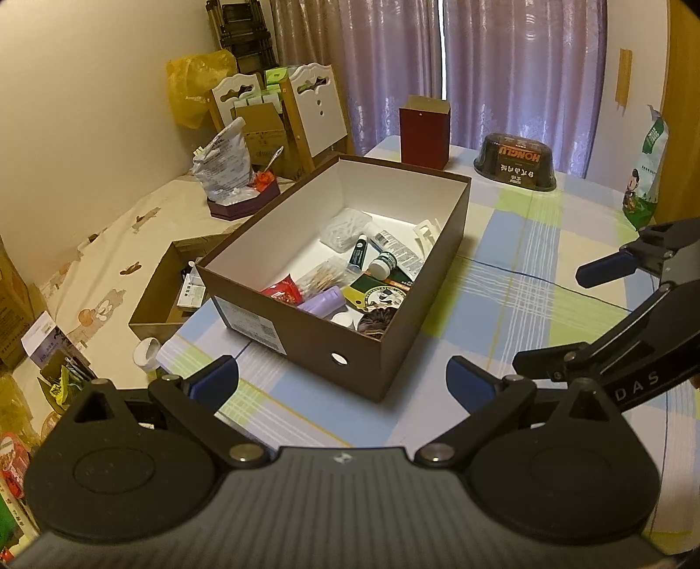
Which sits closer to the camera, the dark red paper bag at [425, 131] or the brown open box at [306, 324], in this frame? brown open box
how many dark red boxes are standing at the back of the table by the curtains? there's just one dark red box standing there.
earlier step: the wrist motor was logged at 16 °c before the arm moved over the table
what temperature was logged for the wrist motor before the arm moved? 16 °c
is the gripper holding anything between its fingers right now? no, the gripper's fingers are empty.
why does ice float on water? ice is less dense than liquid water because water expands when it freezes.
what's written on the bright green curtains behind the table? the curtains are purple, not green, with no visible writing
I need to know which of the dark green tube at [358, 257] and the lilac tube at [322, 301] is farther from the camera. dark green tube
